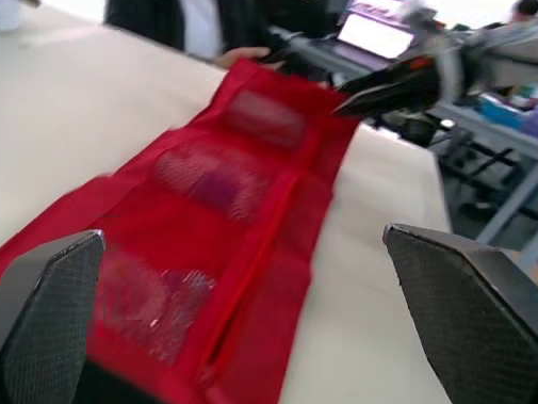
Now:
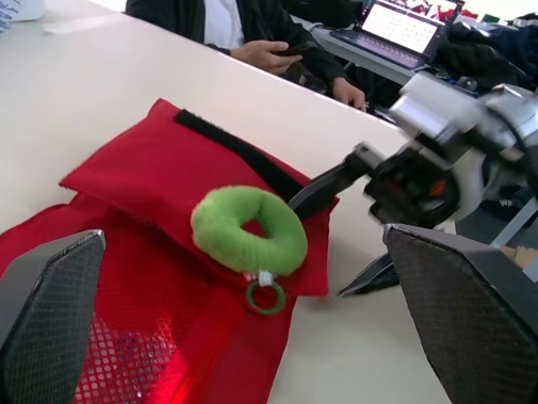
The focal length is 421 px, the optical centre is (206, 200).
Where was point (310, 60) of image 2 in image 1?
[291, 65]
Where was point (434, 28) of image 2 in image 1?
[409, 37]
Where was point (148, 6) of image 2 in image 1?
[127, 17]
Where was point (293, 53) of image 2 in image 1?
[274, 60]
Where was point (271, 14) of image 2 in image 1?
[251, 24]
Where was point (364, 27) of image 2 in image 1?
[341, 36]
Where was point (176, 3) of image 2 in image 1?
[155, 14]
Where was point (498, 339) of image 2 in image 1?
on the gripper
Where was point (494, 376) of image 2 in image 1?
on the gripper
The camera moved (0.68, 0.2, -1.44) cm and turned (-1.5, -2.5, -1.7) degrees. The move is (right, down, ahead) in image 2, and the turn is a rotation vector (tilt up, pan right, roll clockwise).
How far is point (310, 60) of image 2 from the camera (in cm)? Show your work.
Same point in image 1: (291, 65)
Lens distortion: small
Without the rotation = (291, 65) rotated by (1.5, 2.5, 1.7) degrees = (315, 54)
Parallax in y = 54 - 60 = -6 px, too small to triangulate
Estimated depth: about 111.7 cm
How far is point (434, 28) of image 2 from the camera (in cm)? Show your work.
Same point in image 1: (409, 37)
Lens distortion: small
Without the rotation = (409, 37) rotated by (1.5, 2.5, 1.7) degrees = (440, 27)
Parallax in x = 440 - 434 = 6 px, too small to triangulate
Estimated depth: about 140.5 cm
